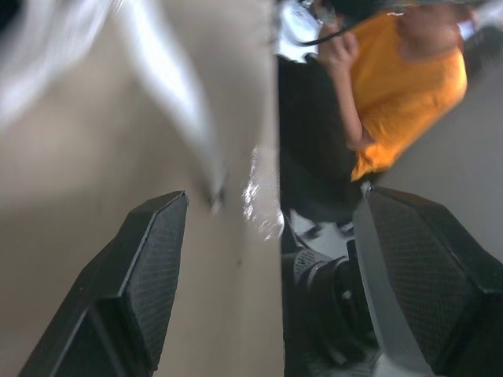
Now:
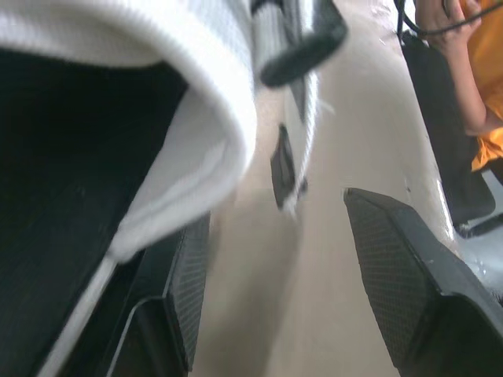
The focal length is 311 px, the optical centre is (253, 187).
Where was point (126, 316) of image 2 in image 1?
on the gripper
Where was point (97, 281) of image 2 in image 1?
out of view
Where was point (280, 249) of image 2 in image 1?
[103, 172]
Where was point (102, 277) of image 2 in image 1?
out of view
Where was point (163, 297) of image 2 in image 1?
on the gripper
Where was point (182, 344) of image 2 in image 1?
on the gripper
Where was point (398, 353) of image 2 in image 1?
on the gripper
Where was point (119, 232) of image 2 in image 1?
out of view
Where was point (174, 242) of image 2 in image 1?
on the gripper
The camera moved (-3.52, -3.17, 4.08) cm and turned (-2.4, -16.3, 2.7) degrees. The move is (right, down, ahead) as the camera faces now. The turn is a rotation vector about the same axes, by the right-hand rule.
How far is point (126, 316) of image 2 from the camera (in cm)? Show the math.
In image 1: it moves with the camera, so can't triangulate
Depth by eye ≈ 5.4 cm
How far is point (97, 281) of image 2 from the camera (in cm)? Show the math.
In image 1: out of view, so can't triangulate
Depth by eye ≈ 6.5 cm
